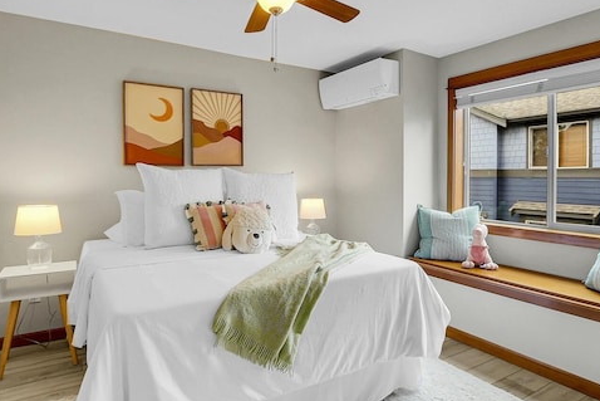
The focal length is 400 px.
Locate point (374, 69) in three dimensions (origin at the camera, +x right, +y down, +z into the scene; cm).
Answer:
(68, -119, 358)

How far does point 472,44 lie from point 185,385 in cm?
338

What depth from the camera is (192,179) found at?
2953mm

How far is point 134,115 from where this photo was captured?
11.1 feet

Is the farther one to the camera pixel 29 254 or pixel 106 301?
pixel 29 254

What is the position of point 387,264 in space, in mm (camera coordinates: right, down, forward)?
(486, 352, 2207)

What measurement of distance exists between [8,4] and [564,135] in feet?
13.9

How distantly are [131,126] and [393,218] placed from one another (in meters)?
2.44

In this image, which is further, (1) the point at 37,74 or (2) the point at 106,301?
(1) the point at 37,74

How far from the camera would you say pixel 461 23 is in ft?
9.69

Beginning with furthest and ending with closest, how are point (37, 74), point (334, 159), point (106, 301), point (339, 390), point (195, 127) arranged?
1. point (334, 159)
2. point (195, 127)
3. point (37, 74)
4. point (339, 390)
5. point (106, 301)

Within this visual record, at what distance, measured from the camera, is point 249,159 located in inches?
155

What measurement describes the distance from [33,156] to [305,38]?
229 cm

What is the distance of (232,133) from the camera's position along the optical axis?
3834mm

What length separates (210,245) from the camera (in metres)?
2.68

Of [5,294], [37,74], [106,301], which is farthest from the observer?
[37,74]

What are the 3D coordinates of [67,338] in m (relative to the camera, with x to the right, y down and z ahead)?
(-1.71, 1.02, 3.07)

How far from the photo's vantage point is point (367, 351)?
79.7 inches

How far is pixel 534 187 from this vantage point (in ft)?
11.0

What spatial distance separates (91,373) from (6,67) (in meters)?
2.58

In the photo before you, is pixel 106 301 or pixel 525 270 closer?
pixel 106 301

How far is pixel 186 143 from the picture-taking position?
3629 millimetres

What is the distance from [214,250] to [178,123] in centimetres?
145
